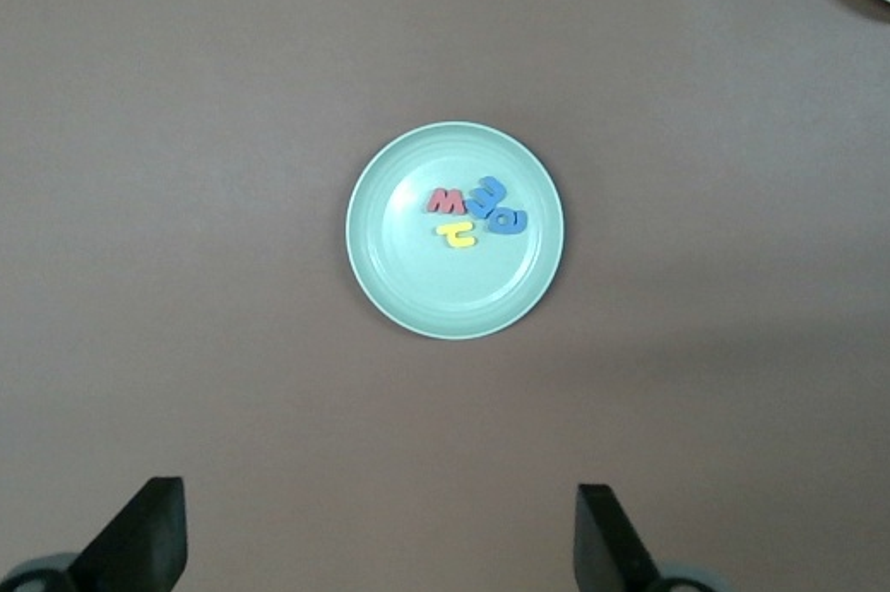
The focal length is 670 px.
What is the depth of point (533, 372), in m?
0.643
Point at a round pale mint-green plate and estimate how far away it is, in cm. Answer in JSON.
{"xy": [445, 291], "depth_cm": 63.2}
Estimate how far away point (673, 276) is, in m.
0.627
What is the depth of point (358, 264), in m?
0.618
